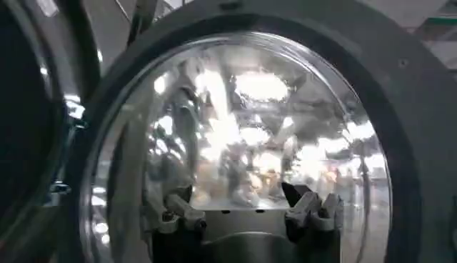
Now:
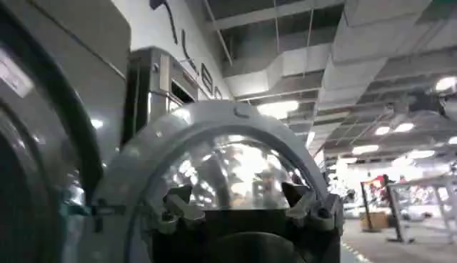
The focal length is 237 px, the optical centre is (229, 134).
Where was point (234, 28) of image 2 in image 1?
out of view
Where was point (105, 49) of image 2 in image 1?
out of view
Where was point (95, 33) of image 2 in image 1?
out of view
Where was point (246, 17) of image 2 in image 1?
out of view
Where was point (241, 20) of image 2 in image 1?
out of view
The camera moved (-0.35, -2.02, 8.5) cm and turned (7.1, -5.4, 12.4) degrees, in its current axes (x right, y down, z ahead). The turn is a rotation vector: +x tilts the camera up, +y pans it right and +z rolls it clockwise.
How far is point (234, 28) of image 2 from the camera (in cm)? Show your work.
In image 1: out of view, so can't triangulate
Depth ≈ 542.8 cm
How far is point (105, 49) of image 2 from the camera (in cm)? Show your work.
In image 1: out of view, so can't triangulate
Depth ≈ 43.5 cm
